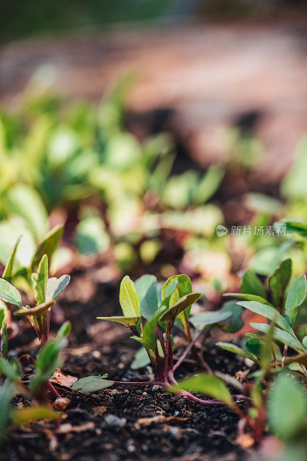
> How long is it, the rounded green leaf at (91, 384)? Roughly is fine.
About 1 inch.
> Estimate the camera's range to the green leaf at (287, 407). Roughly is fine.
10 inches from the camera.
> Report the depth value at the rounded green leaf at (91, 384). Roughly is fine.
That's 12 inches.
> How far is the rounded green leaf at (91, 384) away from the green leaf at (287, 407)? Roughly is fine.
Straight line: 4 inches.
> Checking: how far is the pointed green leaf at (205, 386) from my camera right now? Roughly is fine.
Approximately 11 inches.
> Tell me how long the pointed green leaf at (205, 386) is, end to end. Roughly is fine.
Probably 1 inch.
> Estimate the camera's range to the young sprout at (154, 328). Roughly is fine.
12 inches.
